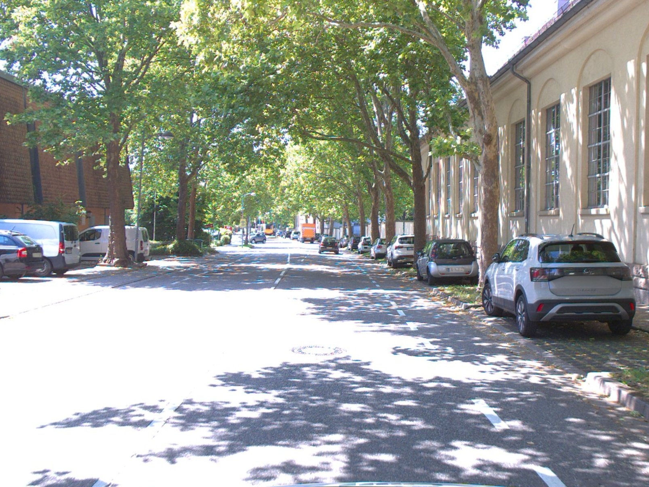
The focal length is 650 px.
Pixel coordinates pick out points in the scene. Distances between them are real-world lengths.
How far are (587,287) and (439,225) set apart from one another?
30.8m

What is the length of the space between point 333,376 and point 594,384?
2901 millimetres

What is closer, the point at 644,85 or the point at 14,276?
the point at 644,85

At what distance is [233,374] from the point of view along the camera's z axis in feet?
24.6

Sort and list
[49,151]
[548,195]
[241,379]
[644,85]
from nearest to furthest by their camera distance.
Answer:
[241,379] < [644,85] < [548,195] < [49,151]

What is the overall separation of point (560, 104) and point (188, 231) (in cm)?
3785

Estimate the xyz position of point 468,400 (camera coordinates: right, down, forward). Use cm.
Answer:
(141, 147, 639)

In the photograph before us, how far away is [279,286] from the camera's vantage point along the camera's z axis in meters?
20.8

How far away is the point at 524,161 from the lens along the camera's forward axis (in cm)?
2308

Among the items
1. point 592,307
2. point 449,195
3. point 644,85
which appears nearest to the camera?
point 592,307

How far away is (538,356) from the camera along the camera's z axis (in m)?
8.85

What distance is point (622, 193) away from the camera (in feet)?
51.0

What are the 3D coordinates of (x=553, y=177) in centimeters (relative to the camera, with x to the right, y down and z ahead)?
(758, -209, 2135)

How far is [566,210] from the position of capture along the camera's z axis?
19183 mm

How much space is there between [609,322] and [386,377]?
5.01m

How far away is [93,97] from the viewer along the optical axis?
2578 centimetres

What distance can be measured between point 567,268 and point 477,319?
311 cm

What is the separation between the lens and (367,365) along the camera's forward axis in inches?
322

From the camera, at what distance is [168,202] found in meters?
62.9

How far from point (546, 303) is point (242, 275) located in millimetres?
17224

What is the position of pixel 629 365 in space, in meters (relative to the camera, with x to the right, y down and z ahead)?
(3.79, 1.44, 7.97)

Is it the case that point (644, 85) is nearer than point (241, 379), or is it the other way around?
point (241, 379)

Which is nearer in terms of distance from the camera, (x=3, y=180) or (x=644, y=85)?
(x=644, y=85)
